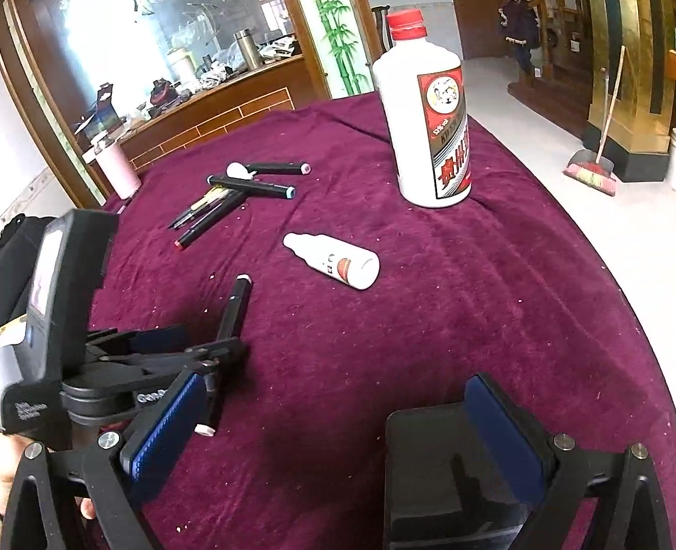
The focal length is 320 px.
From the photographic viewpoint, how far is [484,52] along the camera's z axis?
11.053ft

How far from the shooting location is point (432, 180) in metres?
0.270

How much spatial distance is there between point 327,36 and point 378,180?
1131 mm

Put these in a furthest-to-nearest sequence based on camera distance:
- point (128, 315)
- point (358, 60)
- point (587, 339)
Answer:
point (358, 60)
point (128, 315)
point (587, 339)

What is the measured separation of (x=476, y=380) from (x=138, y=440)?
112mm

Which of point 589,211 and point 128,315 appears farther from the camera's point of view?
point 589,211

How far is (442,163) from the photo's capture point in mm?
256

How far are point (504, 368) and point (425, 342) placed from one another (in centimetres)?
5.7

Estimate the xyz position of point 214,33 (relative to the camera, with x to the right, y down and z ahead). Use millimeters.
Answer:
(-524, -1040, 973)

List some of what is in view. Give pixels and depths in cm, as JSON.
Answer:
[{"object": "pink cup", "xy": [115, 167], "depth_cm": 57.6}, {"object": "tall white liquor bottle", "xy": [428, 124], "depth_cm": 23.1}, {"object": "black phone", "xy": [446, 482], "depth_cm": 13.0}]

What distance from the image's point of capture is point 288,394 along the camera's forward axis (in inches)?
7.98

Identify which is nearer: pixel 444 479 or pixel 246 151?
pixel 444 479

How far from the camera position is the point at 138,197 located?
1.970 feet

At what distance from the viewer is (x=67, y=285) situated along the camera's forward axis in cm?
10.3

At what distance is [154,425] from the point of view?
7.2 cm

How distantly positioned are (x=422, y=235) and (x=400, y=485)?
205 mm

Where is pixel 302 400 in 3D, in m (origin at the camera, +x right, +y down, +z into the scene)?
(-0.024, 0.084, 0.197)

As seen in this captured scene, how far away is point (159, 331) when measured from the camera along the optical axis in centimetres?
22.7
